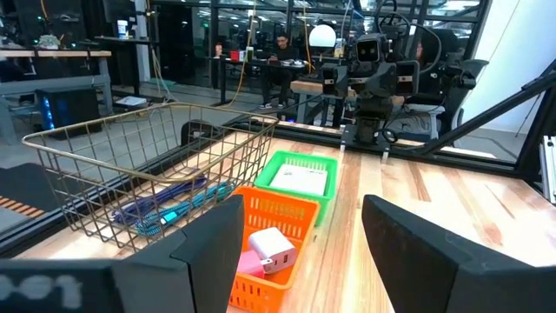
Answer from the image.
* **claw alignment to the pink plug block at pixel <249, 266>:** 4.1 cm to the left, then 13.9 cm down
* **the green basket at pixel <321, 163> lateral displacement:** 6.4 cm to the right
* **fingertips to the green basket at pixel <321, 163> along approach axis:** 38.2 cm
